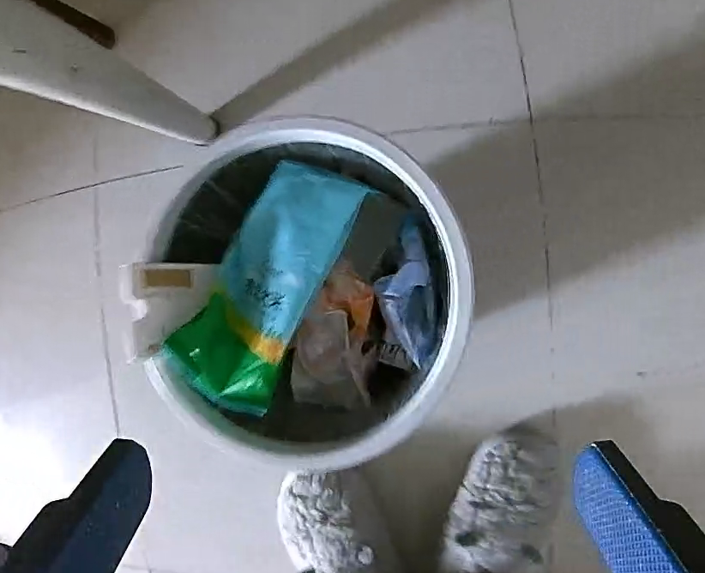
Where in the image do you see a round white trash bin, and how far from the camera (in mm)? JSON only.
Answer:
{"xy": [456, 263], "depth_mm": 330}

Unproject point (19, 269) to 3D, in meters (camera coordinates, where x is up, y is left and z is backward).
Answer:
(0.029, 0.526, -0.714)

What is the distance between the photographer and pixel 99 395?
68.9cm

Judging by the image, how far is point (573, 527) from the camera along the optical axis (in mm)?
571

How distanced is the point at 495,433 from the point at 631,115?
416 millimetres

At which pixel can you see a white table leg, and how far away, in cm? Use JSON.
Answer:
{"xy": [23, 57], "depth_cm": 30.2}

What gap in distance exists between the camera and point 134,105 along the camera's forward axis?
0.466 metres

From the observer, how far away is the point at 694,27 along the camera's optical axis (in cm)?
51.9

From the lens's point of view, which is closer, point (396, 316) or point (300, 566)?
point (396, 316)

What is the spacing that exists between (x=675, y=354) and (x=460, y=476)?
0.300 m

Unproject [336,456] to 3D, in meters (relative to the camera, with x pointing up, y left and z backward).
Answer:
(-0.116, 0.011, -0.349)

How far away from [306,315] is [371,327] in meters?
0.052

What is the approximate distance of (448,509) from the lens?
1.968 ft

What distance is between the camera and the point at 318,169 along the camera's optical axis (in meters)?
0.382

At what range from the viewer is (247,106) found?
2.078 ft

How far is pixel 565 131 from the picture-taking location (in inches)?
22.12

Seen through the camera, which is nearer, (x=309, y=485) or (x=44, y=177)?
(x=309, y=485)

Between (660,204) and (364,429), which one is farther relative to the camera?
(660,204)

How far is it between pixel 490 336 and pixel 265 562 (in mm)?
429
